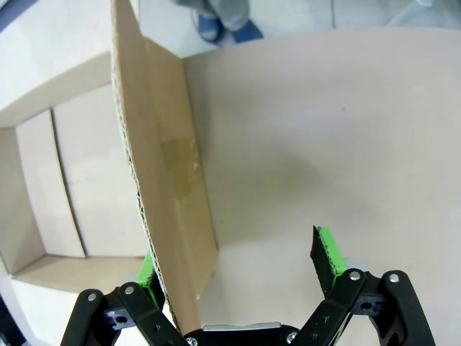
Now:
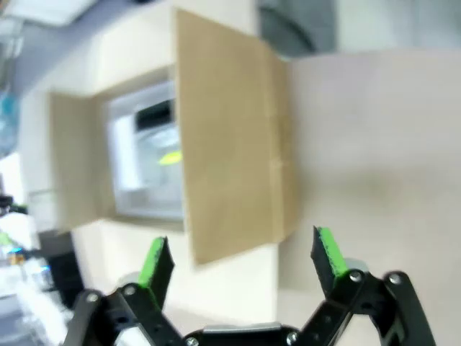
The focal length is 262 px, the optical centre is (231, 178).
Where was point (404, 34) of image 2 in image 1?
[316, 13]
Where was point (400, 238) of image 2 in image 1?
[345, 254]
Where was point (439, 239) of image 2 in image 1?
[389, 247]
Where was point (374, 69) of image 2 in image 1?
[295, 58]
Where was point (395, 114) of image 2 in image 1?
[325, 112]
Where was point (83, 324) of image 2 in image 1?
on the gripper
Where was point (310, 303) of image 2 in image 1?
hidden
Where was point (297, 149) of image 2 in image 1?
[204, 169]
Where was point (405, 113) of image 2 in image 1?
[338, 110]
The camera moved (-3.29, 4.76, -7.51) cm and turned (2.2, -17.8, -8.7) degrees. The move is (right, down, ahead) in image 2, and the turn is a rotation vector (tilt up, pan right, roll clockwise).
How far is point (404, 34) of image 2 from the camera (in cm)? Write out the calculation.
In image 1: (316, 13)
Lens distortion: too large to triangulate
Depth ~ 93.0 cm
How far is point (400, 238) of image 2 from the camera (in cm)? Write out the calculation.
In image 1: (345, 254)
Lens distortion: too large to triangulate
Depth ~ 31.9 cm
